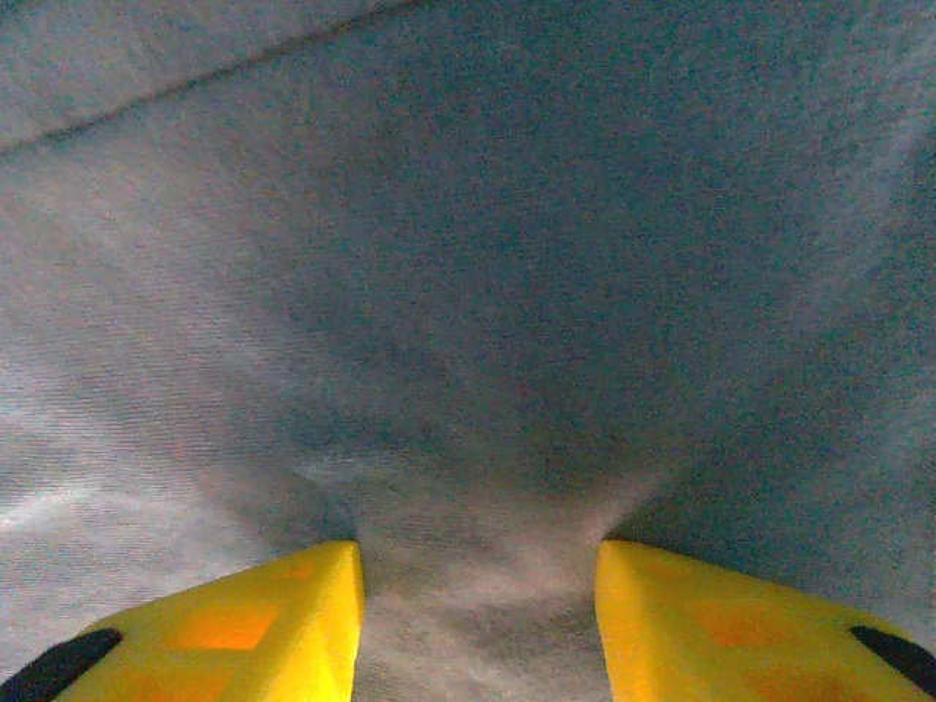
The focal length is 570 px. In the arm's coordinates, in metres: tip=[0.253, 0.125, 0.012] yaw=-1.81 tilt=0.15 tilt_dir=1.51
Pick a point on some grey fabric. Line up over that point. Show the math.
Grey fabric: at (483, 288)
Going straight down, the gripper lands at: (481, 552)
Gap right in the picture ≈ 0.001 m
Gap up in the picture ≈ 0.048 m
Picture right, in the arm's axes = (cos(yaw), sin(yaw)) = (cos(-1.81), sin(-1.81)) = (-0.237, -0.972)
Picture up, in the arm's axes = (-sin(yaw), cos(yaw)) = (0.972, -0.237)
Move = gap right × picture right + gap up × picture up = 0.001 × (-0.237, -0.972) + 0.048 × (0.972, -0.237) = (0.046, -0.012) m
New position = tip + move = (0.253, 0.125) + (0.046, -0.012) = (0.299, 0.113) m
Length of the move = √(0.046² + (-0.012)²) = 0.048 m
Lined up before moving (within 0.02 m)? 0.048 ≥ 0.02, so no
